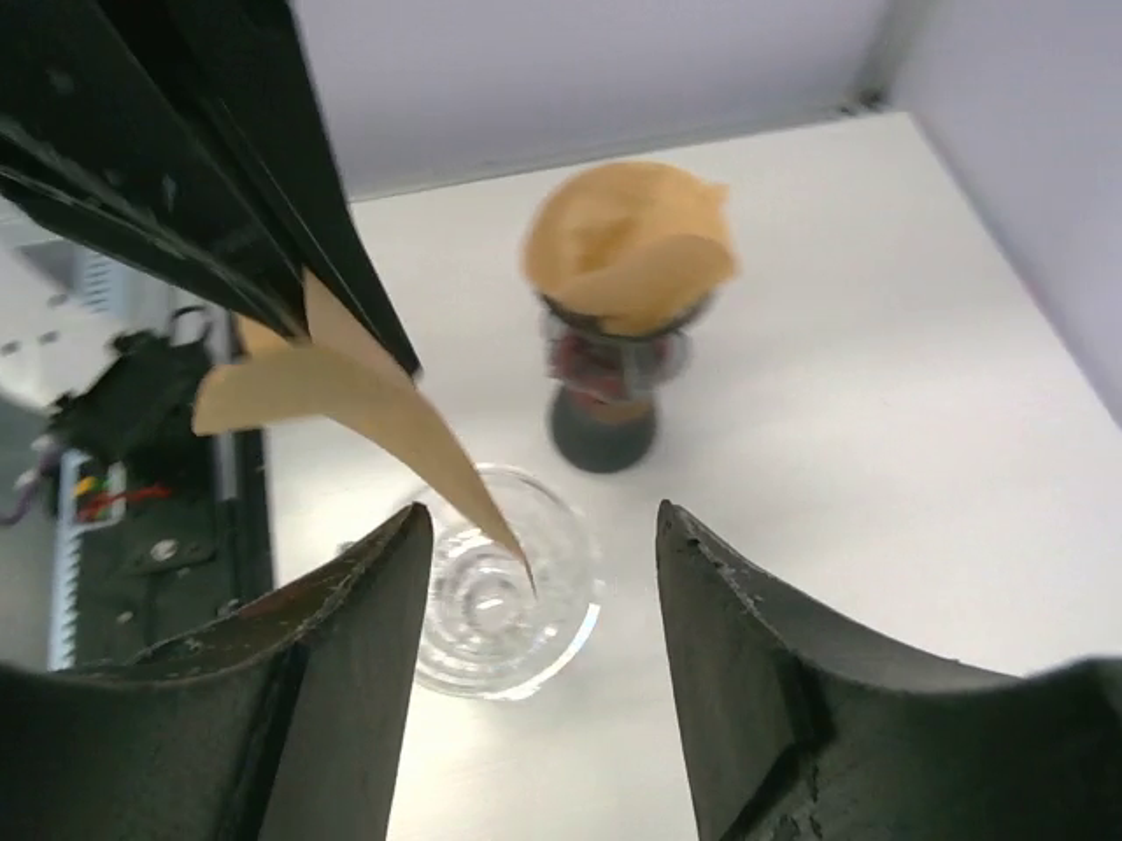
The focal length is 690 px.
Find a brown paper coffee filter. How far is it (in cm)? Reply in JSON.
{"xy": [649, 218], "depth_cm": 40.8}
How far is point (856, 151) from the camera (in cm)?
72.0
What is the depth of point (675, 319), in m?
0.39
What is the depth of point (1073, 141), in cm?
57.7
